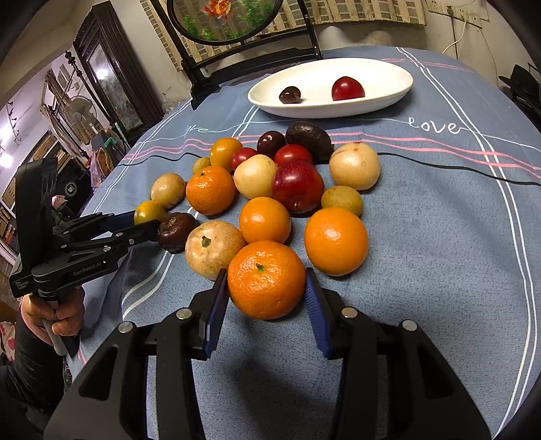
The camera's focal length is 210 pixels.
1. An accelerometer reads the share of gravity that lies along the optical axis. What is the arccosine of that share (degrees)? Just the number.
41
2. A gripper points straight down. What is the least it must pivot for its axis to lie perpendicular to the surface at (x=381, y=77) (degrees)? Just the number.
25
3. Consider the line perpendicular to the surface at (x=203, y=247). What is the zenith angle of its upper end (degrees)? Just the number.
6
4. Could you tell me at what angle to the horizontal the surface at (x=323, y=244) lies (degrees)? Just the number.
31
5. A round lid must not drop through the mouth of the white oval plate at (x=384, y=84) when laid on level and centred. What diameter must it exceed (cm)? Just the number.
24.2
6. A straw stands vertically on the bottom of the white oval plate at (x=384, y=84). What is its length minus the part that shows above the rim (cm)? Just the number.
3.1
